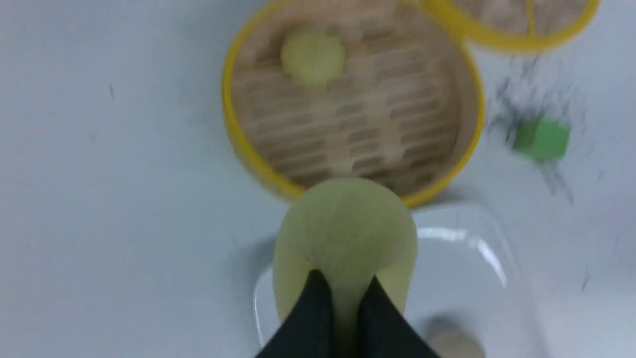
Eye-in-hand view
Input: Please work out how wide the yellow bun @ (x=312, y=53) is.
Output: 5.9 cm
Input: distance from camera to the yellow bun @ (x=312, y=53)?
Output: 41.0 cm
